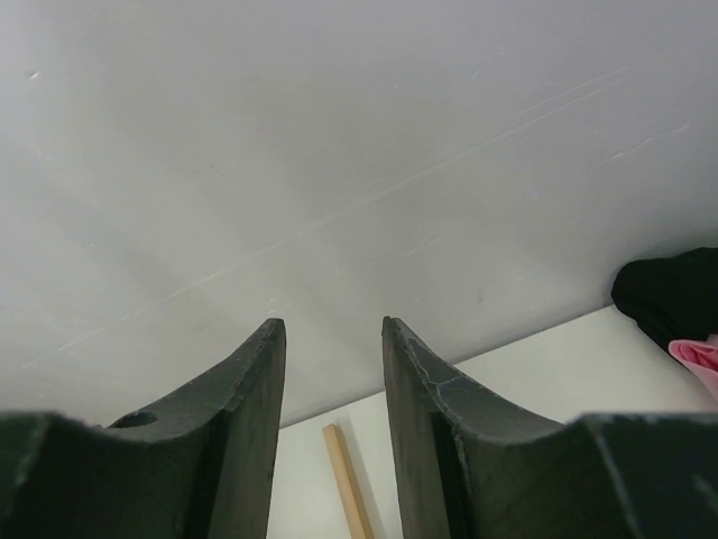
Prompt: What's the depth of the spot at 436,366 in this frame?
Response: roughly 10.3 cm

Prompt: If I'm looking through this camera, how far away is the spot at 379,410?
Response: roughly 48.8 cm

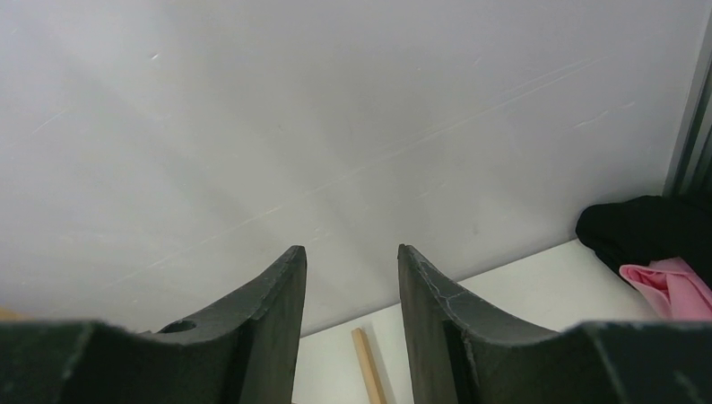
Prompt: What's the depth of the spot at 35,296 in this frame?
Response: roughly 39.8 cm

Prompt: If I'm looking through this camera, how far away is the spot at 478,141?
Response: roughly 33.2 cm

